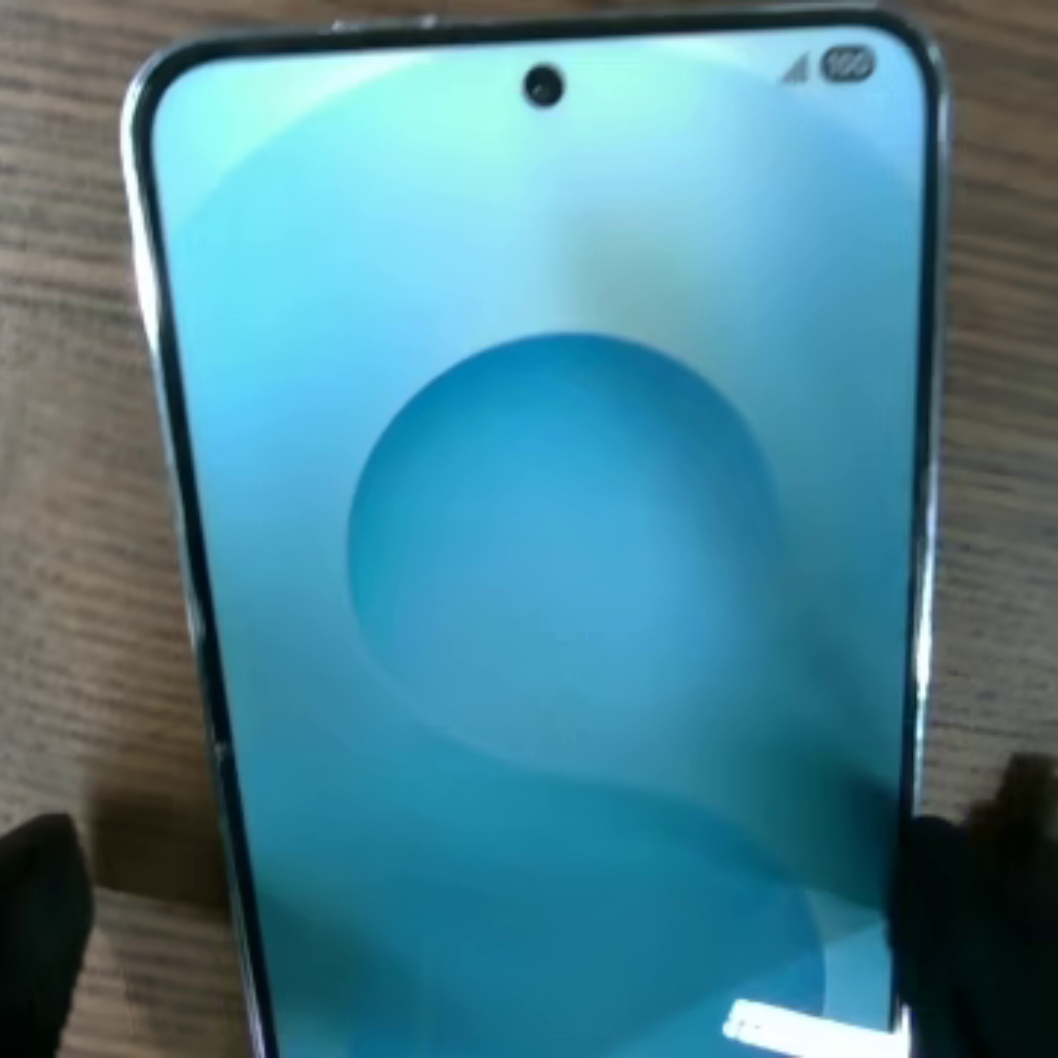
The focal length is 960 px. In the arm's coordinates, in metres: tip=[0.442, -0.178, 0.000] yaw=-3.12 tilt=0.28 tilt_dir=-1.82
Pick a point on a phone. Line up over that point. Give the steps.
Phone: pixel (542, 254)
Spot straight below the gripper: (491, 869)
Error right in the picture: about 0.004 m
Error up in the picture: about 0.059 m
Picture right, in the arm's axes = (cos(yaw), sin(yaw)) = (cos(-3.12), sin(-3.12)) = (-1.000, -0.022)
Picture up, in the arm's axes = (-sin(yaw), cos(yaw)) = (0.022, -1.000)
Move = error right * picture right + error up * picture up = 0.004 * (-1.000, -0.022) + 0.059 * (0.022, -1.000) = (-0.003, -0.059) m
Target = tip + move = (0.442, -0.178) + (-0.003, -0.059) = (0.439, -0.237) m
Length of the move = sqrt((-0.003)^2 + (-0.059)^2) = 0.059 m
Already lined up (within 0.02 m)? 0.059 >= 0.02, so no
